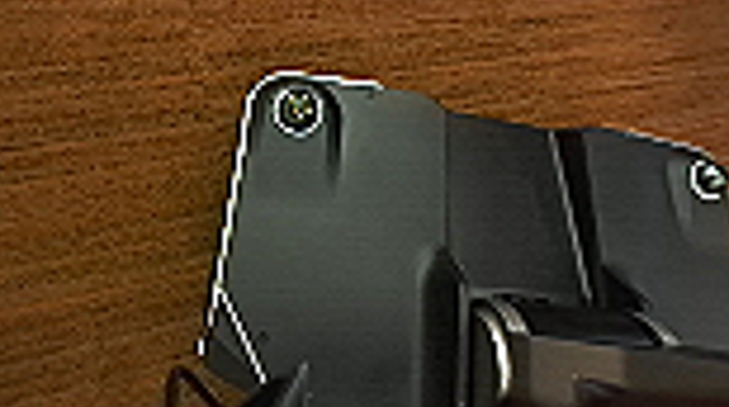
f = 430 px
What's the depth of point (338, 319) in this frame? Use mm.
Roughly 400 mm from the viewpoint.

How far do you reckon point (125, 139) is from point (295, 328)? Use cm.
Estimated: 47.7 cm.

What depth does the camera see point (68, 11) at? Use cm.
I'd say 70.2 cm.

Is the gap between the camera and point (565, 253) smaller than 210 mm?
Nope

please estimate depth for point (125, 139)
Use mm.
That's 680 mm.

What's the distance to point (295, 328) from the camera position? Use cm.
I'd say 39.1 cm.

